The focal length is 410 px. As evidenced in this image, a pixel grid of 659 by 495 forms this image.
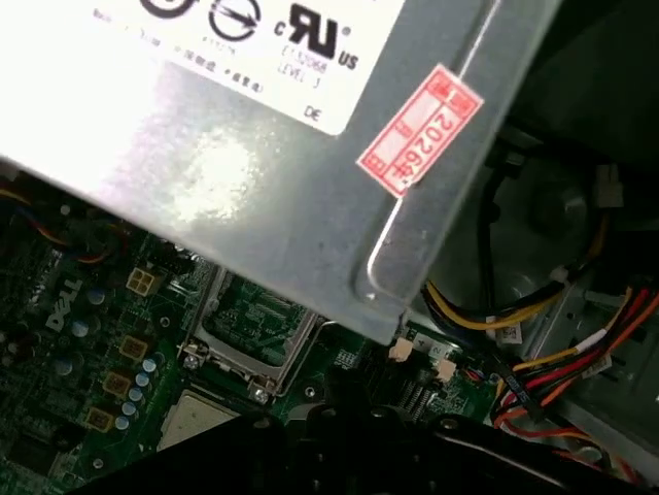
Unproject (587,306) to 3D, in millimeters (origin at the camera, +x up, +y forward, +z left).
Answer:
(-25, 194, -125)

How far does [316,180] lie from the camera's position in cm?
4.7

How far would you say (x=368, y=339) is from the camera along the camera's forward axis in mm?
190

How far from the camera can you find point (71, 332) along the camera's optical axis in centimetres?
18.9

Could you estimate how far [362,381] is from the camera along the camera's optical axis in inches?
5.63

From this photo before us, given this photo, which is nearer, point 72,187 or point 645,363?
point 72,187

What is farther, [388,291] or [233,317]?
[233,317]

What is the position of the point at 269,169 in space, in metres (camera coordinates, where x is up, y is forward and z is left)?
(0.010, 0.047, 0.007)

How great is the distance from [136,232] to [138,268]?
21 mm

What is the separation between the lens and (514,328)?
20.0 cm

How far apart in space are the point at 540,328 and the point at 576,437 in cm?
5.0

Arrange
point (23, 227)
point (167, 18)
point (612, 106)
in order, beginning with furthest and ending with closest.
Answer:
point (23, 227)
point (612, 106)
point (167, 18)

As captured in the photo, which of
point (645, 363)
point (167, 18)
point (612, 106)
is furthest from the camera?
point (645, 363)

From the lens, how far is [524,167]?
196mm

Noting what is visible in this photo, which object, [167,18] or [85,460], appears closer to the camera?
[167,18]

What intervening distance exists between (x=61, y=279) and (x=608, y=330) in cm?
23.3

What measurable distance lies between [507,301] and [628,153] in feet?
0.271

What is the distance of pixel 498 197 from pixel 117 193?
186mm

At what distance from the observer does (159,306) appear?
0.189 metres

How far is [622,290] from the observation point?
17.0 cm

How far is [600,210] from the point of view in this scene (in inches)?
7.43

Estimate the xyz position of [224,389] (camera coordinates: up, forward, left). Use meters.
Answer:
(-0.063, 0.190, 0.048)

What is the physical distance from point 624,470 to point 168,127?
21.3 cm
